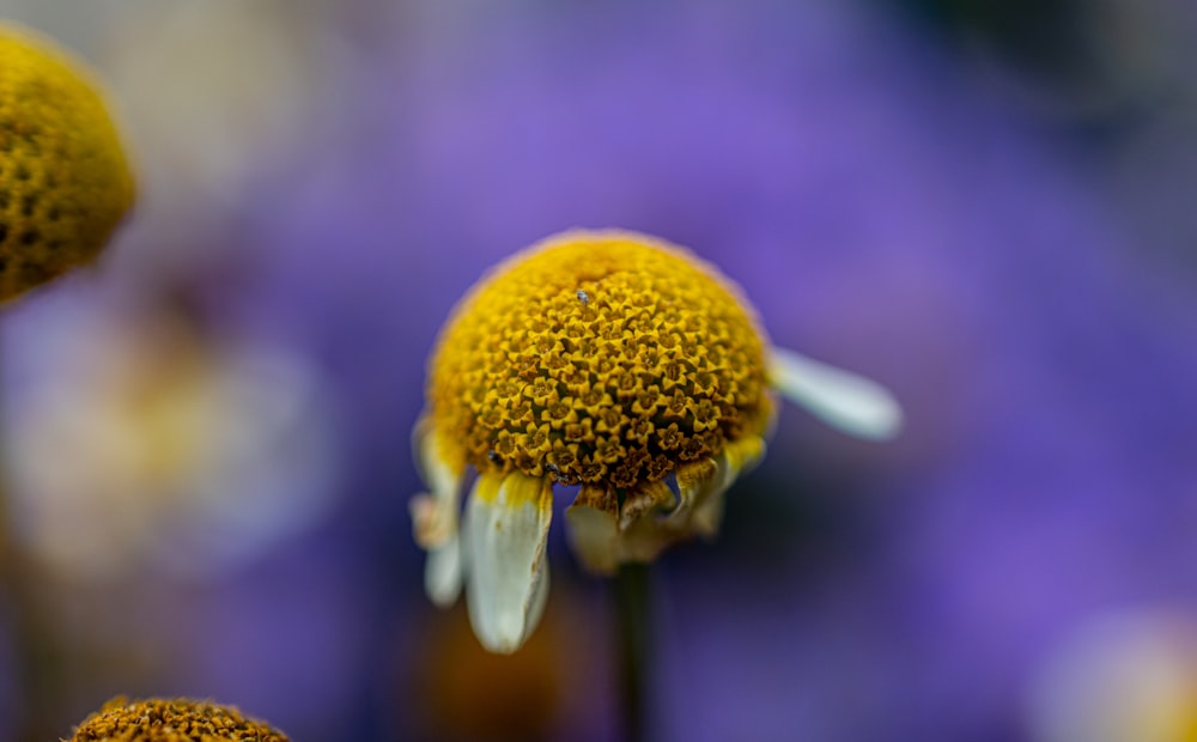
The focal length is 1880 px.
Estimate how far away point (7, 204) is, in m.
0.060
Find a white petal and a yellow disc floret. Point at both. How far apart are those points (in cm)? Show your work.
White petal: pixel (506, 557), depth ≈ 6.3 cm
Yellow disc floret: pixel (599, 364), depth ≈ 6.0 cm
Offset in the image plane ≈ 0.7 cm
Depth offset = 6.3 − 6.0 = 0.3 cm
Distance = √(offset in the image plane² + depth offset²) = √(0.7² + 0.3²) = 0.8 cm
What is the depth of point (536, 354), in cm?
6.0
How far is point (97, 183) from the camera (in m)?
0.063
